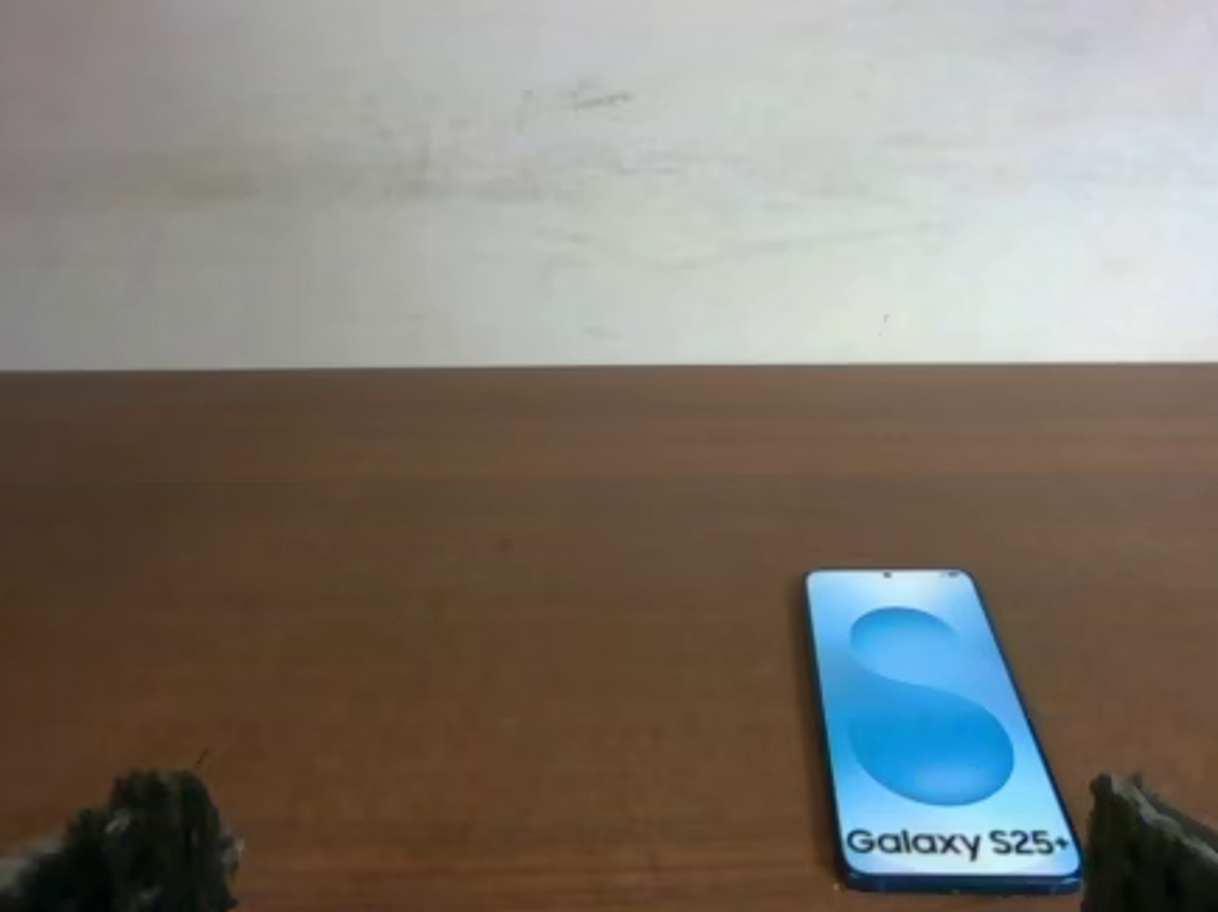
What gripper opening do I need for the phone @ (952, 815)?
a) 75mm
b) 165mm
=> a
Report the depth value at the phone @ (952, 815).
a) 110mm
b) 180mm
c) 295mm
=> c
